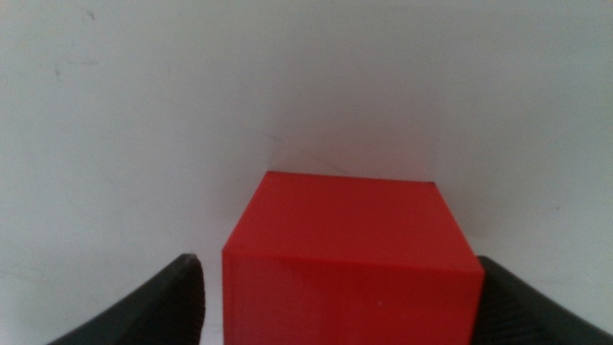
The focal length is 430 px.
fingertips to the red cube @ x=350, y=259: 0.032 m.
